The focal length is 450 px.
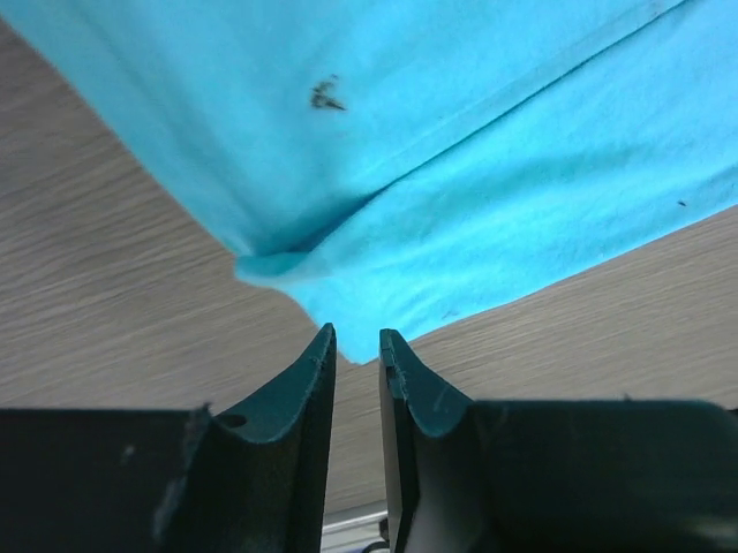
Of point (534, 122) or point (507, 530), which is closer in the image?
point (507, 530)

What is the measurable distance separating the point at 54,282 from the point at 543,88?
0.216 metres

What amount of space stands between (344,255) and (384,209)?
0.027m

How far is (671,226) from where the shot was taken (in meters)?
0.205

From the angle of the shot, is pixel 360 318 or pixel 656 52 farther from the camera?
pixel 360 318

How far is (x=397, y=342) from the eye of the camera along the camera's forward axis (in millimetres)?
126

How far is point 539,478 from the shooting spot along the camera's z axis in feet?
0.102

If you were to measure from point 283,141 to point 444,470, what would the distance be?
0.143 metres

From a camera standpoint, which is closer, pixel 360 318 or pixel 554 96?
pixel 554 96

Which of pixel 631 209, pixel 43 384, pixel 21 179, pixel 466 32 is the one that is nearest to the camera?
pixel 466 32

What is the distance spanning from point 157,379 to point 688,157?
0.274 metres

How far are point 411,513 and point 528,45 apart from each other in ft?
0.490

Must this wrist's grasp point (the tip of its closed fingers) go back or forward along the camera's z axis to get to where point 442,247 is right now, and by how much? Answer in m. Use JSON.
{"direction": "forward", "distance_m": 0.052}

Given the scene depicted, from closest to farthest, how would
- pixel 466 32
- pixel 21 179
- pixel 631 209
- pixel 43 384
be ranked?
pixel 466 32 → pixel 21 179 → pixel 631 209 → pixel 43 384

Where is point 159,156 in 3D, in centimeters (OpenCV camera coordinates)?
(-7.8, -4.5, 16.6)

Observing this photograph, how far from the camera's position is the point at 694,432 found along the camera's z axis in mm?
33

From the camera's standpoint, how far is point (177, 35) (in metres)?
0.141

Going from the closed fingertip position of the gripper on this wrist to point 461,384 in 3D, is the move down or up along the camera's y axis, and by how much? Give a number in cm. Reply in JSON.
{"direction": "down", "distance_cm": 4.4}

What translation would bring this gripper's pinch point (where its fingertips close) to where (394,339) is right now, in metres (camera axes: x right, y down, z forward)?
(0.010, -0.001, -0.021)

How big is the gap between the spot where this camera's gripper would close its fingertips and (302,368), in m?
0.046

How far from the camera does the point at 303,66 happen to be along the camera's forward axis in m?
0.150

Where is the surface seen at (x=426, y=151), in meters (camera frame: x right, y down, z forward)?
(0.021, -0.049, 0.172)

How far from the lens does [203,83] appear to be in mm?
151

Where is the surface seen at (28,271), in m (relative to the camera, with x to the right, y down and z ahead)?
(-0.148, -0.003, 0.193)

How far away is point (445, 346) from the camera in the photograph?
245 millimetres

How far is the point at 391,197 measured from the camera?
0.182 m

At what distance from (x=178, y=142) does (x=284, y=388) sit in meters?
0.114
